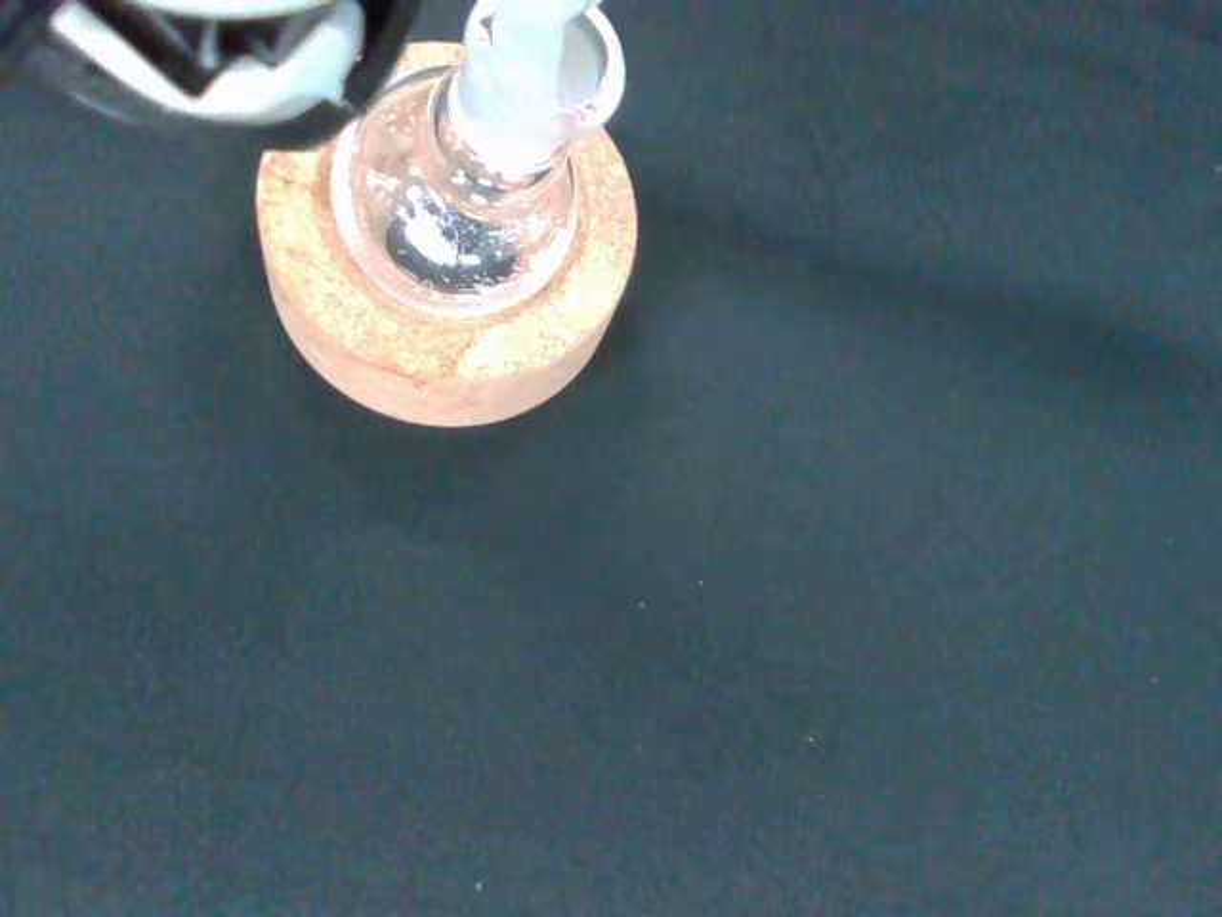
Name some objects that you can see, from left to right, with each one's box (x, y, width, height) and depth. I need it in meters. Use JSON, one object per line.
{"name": "round cork stand", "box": [256, 42, 382, 386], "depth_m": 0.232}
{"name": "clear glass flask", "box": [330, 0, 294, 317], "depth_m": 0.221}

